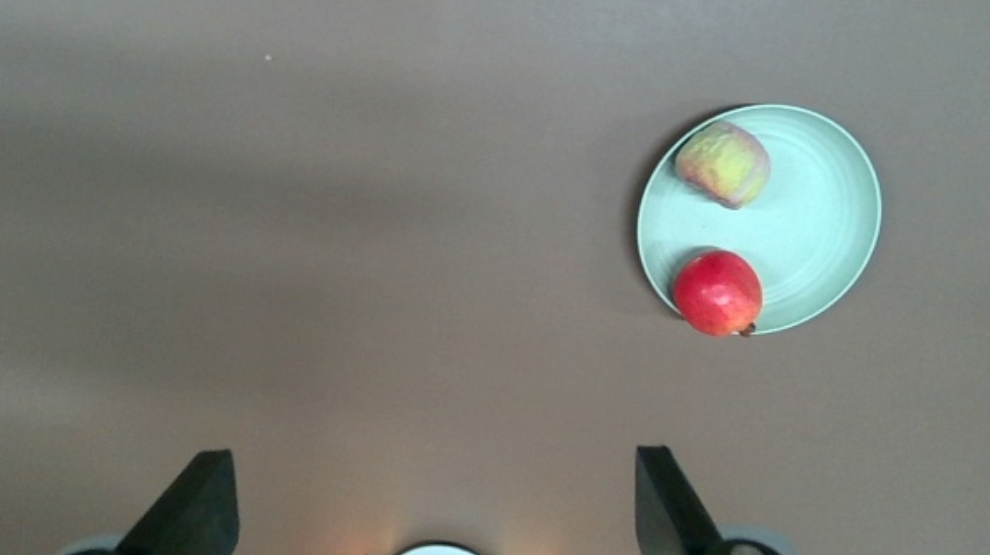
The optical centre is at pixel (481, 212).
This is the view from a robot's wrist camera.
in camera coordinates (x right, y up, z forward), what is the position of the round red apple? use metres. (0.211, -0.069, 0.608)
